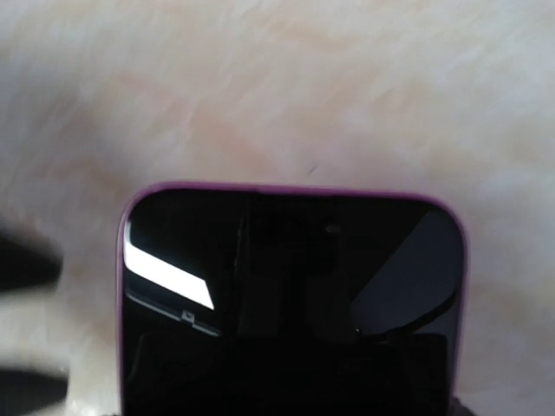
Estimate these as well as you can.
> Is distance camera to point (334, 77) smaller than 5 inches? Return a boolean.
False
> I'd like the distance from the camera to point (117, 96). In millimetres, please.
263 millimetres
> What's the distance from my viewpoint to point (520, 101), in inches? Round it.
8 inches
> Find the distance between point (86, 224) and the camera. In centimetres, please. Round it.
23 centimetres
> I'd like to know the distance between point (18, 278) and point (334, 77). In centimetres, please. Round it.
19 centimetres
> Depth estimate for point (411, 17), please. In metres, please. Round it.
0.25 metres
